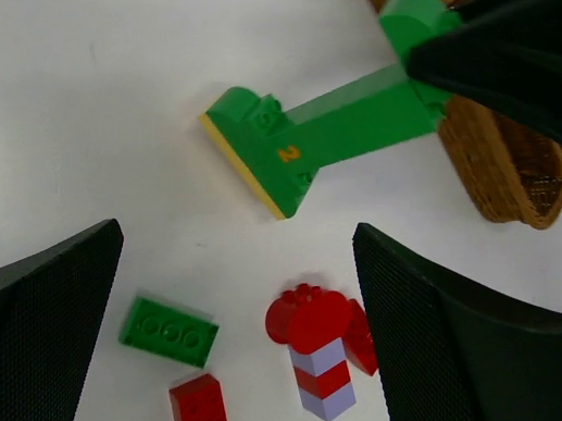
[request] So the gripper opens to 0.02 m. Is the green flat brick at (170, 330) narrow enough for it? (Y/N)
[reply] N.
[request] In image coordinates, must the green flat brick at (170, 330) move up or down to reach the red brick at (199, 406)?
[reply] Down.
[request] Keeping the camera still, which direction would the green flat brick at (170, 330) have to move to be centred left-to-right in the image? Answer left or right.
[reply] Right.
